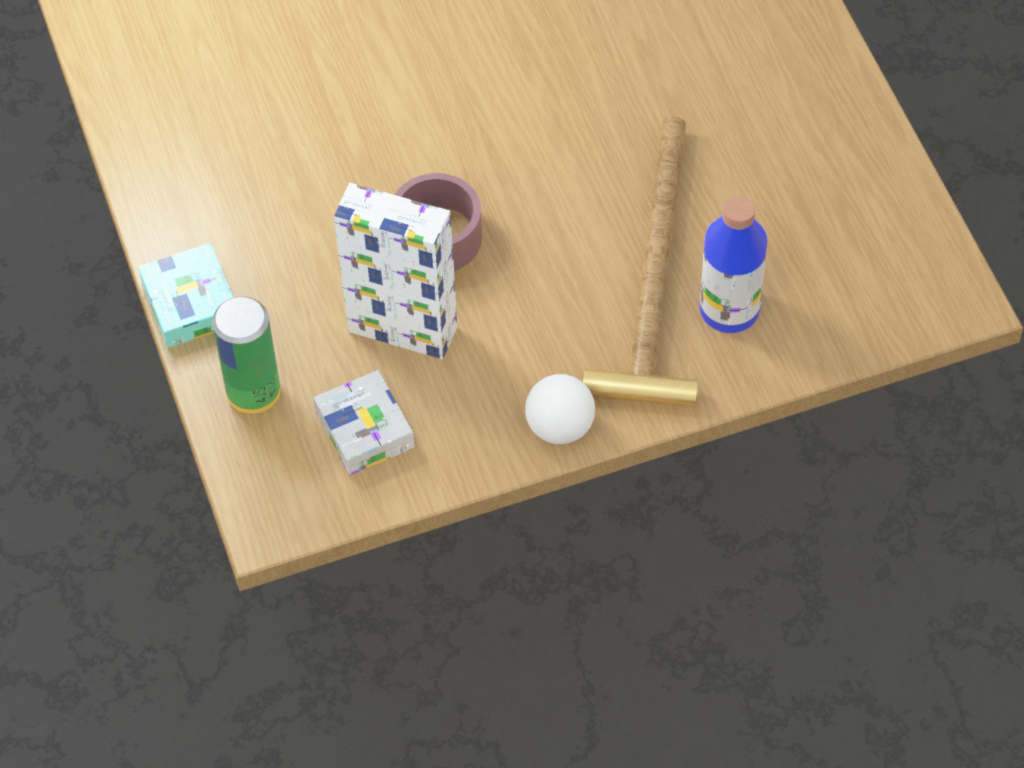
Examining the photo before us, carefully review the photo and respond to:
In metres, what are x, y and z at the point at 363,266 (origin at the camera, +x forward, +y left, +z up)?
(2.537, 0.141, 0.111)

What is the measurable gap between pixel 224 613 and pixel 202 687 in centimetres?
10.5

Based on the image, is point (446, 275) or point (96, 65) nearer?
point (446, 275)

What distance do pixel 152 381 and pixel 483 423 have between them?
3.560ft

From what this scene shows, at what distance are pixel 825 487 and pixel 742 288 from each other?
0.94m

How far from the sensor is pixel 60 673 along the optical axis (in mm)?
3347

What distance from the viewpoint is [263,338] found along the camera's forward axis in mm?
2501

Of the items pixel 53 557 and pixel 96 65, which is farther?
pixel 53 557

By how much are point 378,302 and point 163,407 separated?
40.66 inches

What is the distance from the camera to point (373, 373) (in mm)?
2587

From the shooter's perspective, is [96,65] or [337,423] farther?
[96,65]

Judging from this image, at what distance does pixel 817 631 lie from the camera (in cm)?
336.1

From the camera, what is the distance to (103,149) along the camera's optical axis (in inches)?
109.23

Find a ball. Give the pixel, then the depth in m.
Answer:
[560,409], 2.524 m

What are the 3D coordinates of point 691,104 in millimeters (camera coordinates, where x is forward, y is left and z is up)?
(2793, -187, 292)

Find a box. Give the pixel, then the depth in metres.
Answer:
(185, 293), 2.641 metres

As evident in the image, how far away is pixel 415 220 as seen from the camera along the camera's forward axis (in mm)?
2477

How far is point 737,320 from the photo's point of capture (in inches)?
103.22

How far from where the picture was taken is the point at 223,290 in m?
2.64
